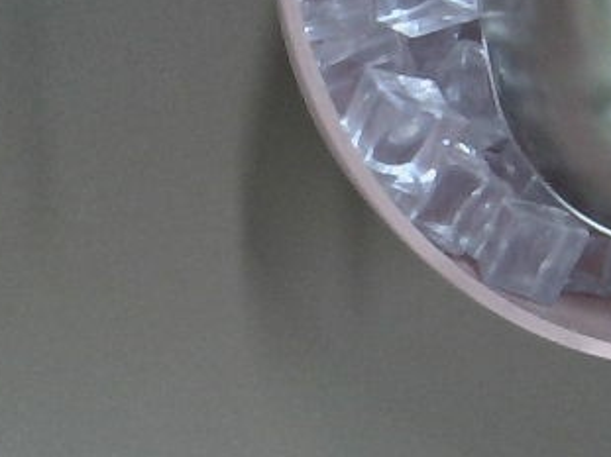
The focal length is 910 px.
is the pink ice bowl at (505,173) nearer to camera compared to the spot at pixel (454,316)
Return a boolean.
true

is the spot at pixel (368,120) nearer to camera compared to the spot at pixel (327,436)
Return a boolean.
true

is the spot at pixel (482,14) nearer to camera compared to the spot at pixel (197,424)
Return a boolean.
true

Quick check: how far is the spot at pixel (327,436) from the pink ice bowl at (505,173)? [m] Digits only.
0.110

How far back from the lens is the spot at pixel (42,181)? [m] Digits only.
0.274

